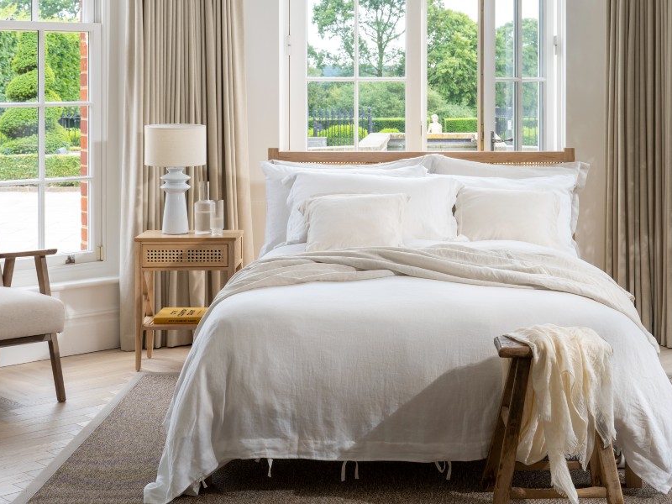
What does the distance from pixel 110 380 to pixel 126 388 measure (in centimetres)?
26

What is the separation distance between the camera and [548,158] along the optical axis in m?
5.30

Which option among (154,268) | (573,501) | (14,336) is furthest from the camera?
(154,268)

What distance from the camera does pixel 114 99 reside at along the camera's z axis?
545 cm

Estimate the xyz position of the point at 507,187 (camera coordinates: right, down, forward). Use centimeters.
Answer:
(85, -32, 473)

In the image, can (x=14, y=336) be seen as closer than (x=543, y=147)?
Yes

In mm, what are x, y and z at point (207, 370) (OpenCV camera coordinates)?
(-399, 372, 3077)

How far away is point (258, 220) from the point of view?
18.8 ft

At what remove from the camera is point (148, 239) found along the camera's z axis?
197 inches

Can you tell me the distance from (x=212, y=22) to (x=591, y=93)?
7.23ft

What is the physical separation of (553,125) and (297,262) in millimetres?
2643

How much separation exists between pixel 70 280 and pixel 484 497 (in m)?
3.15

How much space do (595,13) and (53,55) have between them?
3.04 m

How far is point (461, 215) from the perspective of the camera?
4.61 metres

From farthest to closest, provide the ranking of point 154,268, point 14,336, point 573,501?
1. point 154,268
2. point 14,336
3. point 573,501

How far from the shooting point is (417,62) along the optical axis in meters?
5.69

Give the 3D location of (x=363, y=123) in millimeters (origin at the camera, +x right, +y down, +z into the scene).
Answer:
(165, -770, 5786)

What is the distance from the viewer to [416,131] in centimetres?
574

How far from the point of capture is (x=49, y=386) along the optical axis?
472 cm

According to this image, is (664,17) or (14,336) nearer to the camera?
(14,336)

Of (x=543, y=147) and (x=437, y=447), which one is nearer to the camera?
(x=437, y=447)

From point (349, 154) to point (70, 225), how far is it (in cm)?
159

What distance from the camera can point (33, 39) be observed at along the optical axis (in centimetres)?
528
